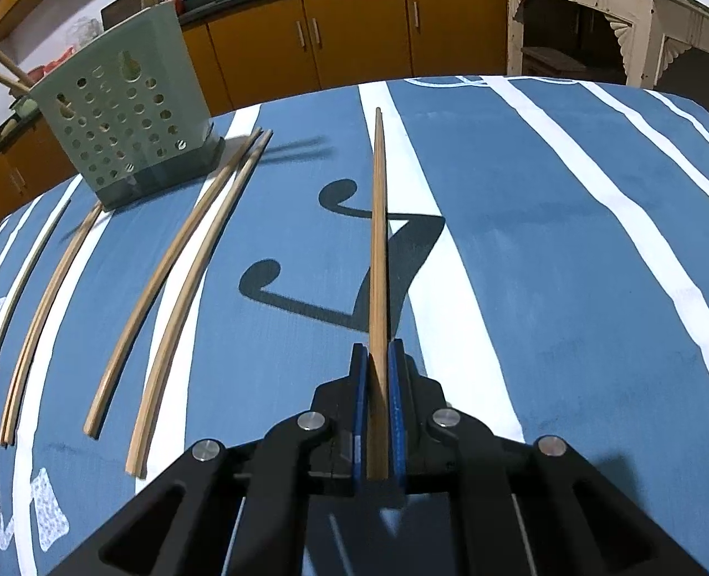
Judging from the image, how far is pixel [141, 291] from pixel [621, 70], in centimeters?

140.9 centimeters

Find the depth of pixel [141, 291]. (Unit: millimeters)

181 millimeters

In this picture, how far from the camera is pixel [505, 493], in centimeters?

5.0 centimeters

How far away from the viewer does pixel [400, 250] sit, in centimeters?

16.7 centimeters

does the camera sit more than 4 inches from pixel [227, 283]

yep

